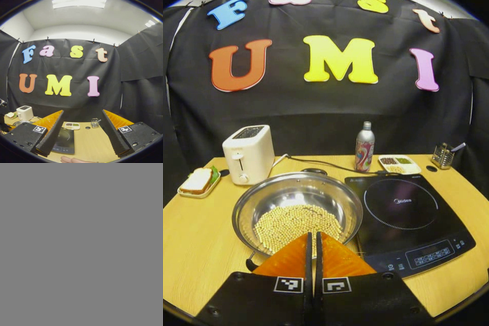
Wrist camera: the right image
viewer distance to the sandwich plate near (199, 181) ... 39.7 centimeters
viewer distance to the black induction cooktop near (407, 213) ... 30.9 centimeters
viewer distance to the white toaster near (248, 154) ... 41.7 centimeters
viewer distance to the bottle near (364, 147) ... 50.7 centimeters
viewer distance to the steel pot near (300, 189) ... 40.5 centimeters
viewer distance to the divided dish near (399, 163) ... 55.5 centimeters
